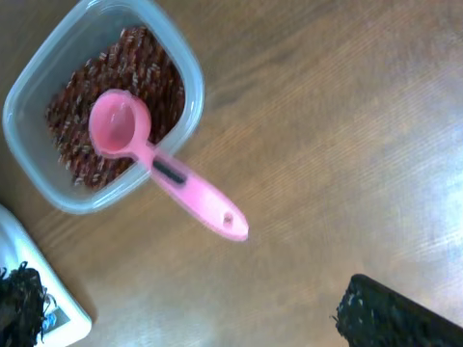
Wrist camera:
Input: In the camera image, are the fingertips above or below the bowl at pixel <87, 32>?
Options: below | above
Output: below
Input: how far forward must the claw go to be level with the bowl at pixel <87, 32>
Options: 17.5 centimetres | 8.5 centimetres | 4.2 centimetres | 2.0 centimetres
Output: 17.5 centimetres
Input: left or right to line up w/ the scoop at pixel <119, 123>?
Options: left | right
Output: left
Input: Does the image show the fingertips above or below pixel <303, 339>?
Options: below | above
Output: above
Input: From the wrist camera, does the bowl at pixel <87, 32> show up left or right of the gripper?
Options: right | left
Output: left
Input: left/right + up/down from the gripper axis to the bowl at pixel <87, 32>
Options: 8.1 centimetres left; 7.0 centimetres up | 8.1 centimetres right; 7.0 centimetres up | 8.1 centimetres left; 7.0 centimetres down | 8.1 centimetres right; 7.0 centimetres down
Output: 8.1 centimetres left; 7.0 centimetres up
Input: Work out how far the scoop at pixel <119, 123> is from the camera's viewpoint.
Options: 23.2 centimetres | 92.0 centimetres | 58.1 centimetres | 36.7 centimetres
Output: 23.2 centimetres
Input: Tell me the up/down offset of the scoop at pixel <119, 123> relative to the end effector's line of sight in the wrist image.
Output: 0.8 centimetres up
